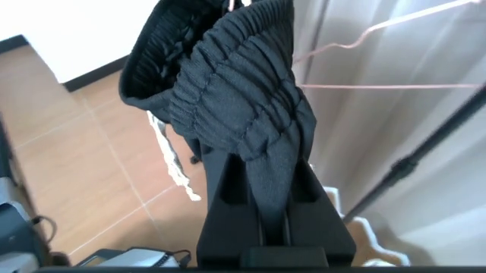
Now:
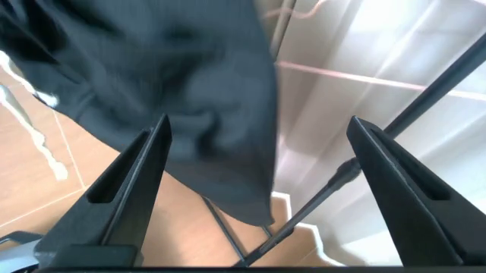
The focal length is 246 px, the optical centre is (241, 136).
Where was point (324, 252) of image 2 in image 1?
[378, 243]
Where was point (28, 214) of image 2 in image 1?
[103, 229]
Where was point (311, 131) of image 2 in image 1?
[354, 127]
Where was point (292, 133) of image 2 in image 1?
[334, 131]
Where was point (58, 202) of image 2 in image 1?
[125, 217]
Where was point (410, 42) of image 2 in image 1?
[454, 33]
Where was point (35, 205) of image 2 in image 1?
[107, 221]
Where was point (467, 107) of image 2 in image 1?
out of view
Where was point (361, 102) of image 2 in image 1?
[405, 95]
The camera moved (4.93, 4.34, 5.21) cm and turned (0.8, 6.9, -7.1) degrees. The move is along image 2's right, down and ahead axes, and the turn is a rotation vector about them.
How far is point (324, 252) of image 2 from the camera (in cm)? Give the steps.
Match in image 1: (378, 243)
Lens distortion: small
With the camera's turn undone = (378, 243) rotated by (-0.8, -6.9, 7.1) degrees = (329, 255)
Parallax in x = 329 - 324 = 5 px, too small to triangulate
Estimated depth ~ 115.7 cm
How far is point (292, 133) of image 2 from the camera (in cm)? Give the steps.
Match in image 1: (334, 131)
Lens distortion: small
With the camera's turn undone = (334, 131) rotated by (-0.8, -6.9, 7.1) degrees = (301, 144)
Parallax in y = 144 - 133 = 11 px
Pixels from centre = 144 - 136 = 8 px
Depth = (focal length * move down - pixels from centre * move ahead) / parallax = (246 * 4.34 - 8 * 5.21) / 11 = (1067.64 - 41.68) / 11 = 1025.96 / 11 = 93.3 cm
